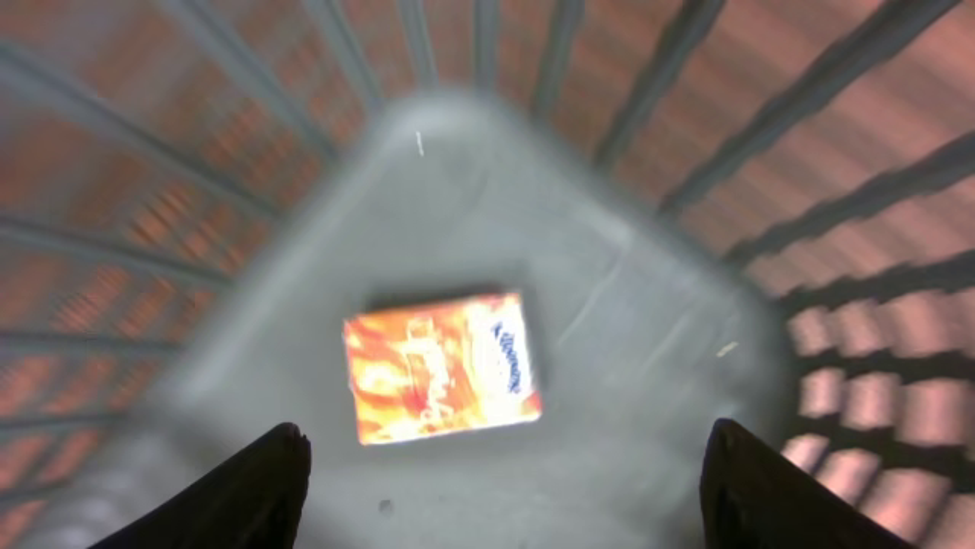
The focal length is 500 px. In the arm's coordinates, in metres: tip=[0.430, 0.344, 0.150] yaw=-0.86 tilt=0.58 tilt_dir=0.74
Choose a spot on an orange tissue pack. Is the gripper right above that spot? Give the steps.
Orange tissue pack: at (442, 378)
Going straight down, the gripper lands at: (490, 389)
Error right in the image ≈ -0.021 m
Error up in the image ≈ 0.003 m
Image right, in the arm's axes = (cos(yaw), sin(yaw)) = (cos(-0.86), sin(-0.86)) = (0.652, -0.758)
Image up, in the arm's axes = (-sin(yaw), cos(yaw)) = (0.758, 0.652)
Move = error right · image right + error up · image up = -0.021 · (0.652, -0.758) + 0.003 · (0.758, 0.652) = (-0.011, 0.018) m
Target = tip + move = (0.430, 0.344) + (-0.011, 0.018) = (0.419, 0.362) m
Length of the move = √((-0.011)² + 0.018²) = 0.021 m
Lined up (within 0.02 m)? 0.021 ≥ 0.02, so no
